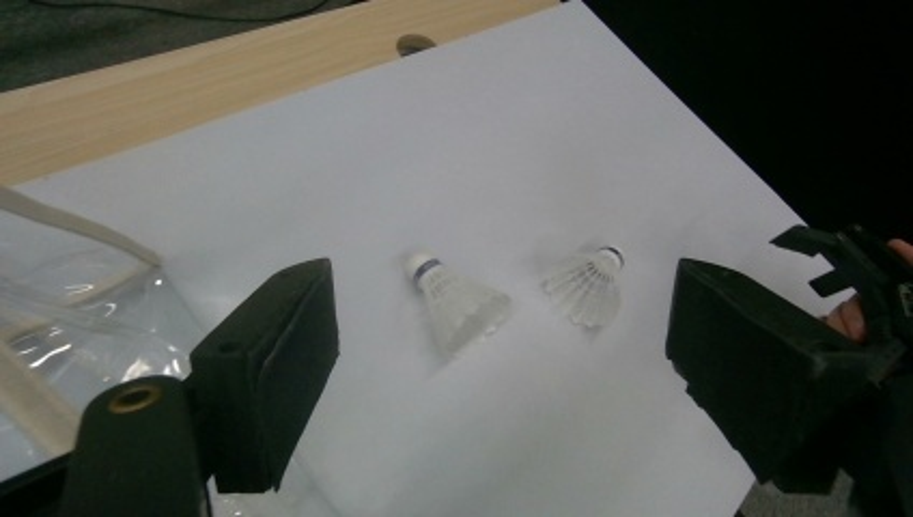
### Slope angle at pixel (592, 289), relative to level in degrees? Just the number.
2

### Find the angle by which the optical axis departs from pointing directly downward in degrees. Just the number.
31

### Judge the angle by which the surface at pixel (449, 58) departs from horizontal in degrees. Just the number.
0

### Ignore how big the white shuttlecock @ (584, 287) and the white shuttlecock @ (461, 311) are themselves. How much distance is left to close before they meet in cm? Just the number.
5.6

